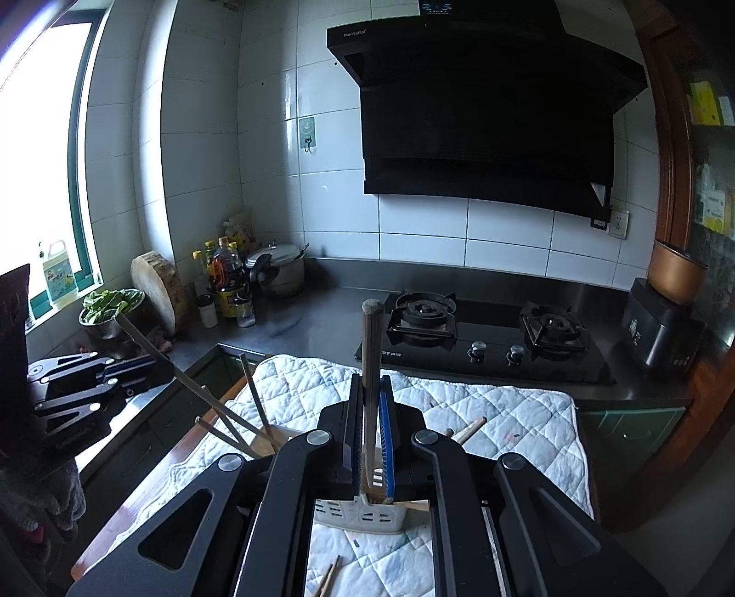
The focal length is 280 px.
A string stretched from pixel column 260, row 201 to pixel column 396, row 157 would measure 651 mm.
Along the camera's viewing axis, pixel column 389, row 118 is 762 mm out.
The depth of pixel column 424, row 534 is 299 mm.
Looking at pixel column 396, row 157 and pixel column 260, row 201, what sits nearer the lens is pixel column 396, row 157.
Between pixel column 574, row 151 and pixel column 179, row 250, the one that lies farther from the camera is pixel column 179, row 250.
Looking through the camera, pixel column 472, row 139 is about 721 mm away.
